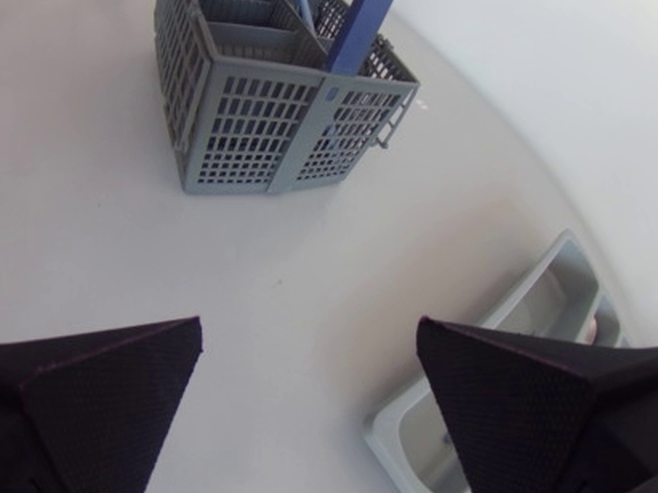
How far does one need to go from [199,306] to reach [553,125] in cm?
68.9

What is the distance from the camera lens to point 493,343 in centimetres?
7.4

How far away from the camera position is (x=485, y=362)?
75 millimetres

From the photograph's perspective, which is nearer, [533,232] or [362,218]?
[362,218]

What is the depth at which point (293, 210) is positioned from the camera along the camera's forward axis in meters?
0.284

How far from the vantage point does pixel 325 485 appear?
186 millimetres

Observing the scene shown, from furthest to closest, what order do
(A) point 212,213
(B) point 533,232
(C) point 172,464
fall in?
(B) point 533,232
(A) point 212,213
(C) point 172,464

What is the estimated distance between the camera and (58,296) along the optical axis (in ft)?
0.563

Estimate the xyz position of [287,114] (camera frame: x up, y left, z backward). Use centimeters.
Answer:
(8.4, 2.6, -22.0)

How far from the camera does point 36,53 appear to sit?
24.4 centimetres

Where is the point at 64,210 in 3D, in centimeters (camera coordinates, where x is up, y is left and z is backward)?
(2.3, 17.7, -19.7)

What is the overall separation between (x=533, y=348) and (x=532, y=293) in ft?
1.188

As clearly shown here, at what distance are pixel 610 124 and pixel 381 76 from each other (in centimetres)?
54.4

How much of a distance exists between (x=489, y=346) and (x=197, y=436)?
16.7 centimetres

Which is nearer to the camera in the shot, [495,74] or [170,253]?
[170,253]

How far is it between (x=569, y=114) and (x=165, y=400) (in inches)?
29.23

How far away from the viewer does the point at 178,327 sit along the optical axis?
9.7cm

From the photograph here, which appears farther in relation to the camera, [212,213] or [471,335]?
[212,213]

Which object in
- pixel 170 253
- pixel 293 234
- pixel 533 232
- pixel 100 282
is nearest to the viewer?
pixel 100 282

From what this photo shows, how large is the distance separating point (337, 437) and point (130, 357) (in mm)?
173

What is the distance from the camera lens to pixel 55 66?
0.248m

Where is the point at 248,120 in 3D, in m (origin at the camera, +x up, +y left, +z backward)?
(0.077, 0.049, -0.210)

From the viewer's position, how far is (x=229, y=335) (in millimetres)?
211
